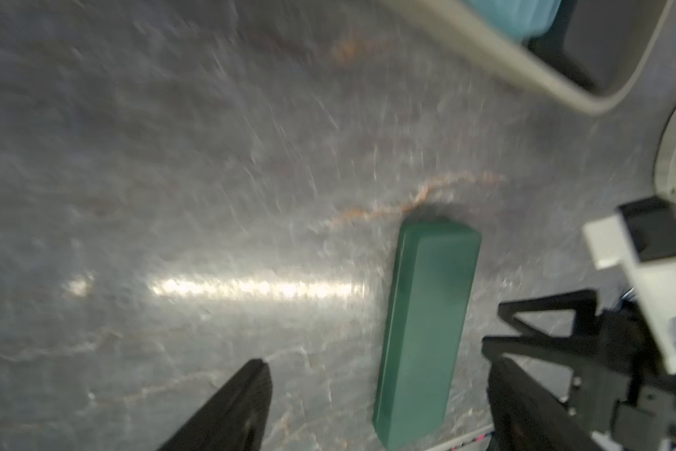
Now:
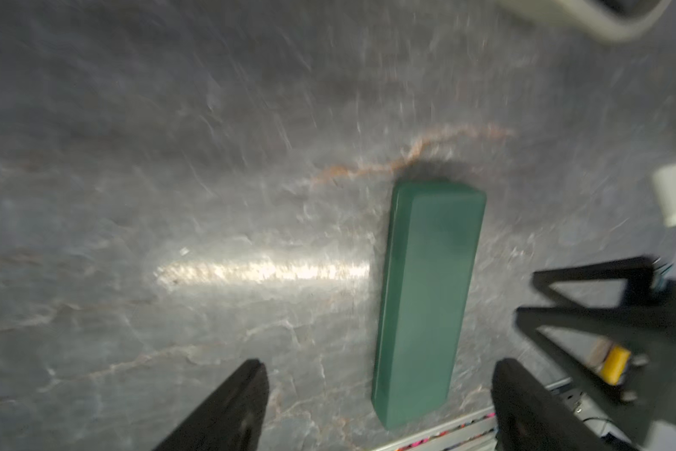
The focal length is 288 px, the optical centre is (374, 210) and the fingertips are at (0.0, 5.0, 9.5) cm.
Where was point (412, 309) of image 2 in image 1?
[414, 336]
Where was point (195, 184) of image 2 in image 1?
[234, 225]
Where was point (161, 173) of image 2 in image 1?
[207, 216]
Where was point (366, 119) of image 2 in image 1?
[381, 169]
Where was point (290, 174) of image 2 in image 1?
[314, 216]
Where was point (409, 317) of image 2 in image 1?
[412, 344]
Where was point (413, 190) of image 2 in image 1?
[419, 231]
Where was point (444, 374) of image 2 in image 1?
[441, 396]
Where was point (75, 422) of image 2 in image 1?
[105, 444]
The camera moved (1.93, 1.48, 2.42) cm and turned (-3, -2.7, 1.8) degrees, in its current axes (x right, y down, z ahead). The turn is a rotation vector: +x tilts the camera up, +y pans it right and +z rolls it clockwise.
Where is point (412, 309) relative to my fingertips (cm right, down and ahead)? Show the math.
Match in image 1: (414, 336)
Lens distortion: small
With the camera's turn undone = (414, 336) rotated by (3, 2.7, -1.8) degrees = (431, 318)
Parallax in x = 431 - 412 = 19 px
Pixels from centre = 431 - 374 = 57 px
Depth = (focal length * move right - pixels from centre * move ahead) / parallax = (288 * 1.93 - 57 * 2.42) / 19 = (555.84 - 137.94) / 19 = 417.9 / 19 = 22.0 cm
Right of the camera: about 2.9 cm
Down from the camera: about 7.0 cm
Offset = (right, down, depth) - fingertips = (2.9, 7.0, 22.0) - (0.0, 5.0, 9.5) = (2.9, 2.0, 12.5) cm
Would closing now pinch that exact spot? no
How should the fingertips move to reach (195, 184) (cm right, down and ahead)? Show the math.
Match in image 1: (234, 225)
Lens distortion: small
With the camera's turn undone = (234, 225) rotated by (3, 2.7, -1.8) degrees = (251, 214)
Parallax in x = 251 - 195 = 56 px
Pixels from centre = 251 - 374 = -123 px
Depth = (focal length * move right - pixels from centre * move ahead) / parallax = (288 * 1.93 - (-123) * 2.42) / 56 = (555.84 - (-297.66)) / 56 = 853.5 / 56 = 15.2 cm
Right of the camera = (x - centre x) * depth / focal length = (195 - 374) * 15.2 / 288 = -9.4 cm
Down from the camera = (y - centre y) * depth / focal length = (184 - 210) * 15.2 / 288 = -1.4 cm
Offset = (right, down, depth) - fingertips = (-9.4, -1.4, 15.2) - (0.0, 5.0, 9.5) = (-9.4, -6.4, 5.7) cm
Would closing now pinch that exact spot? no
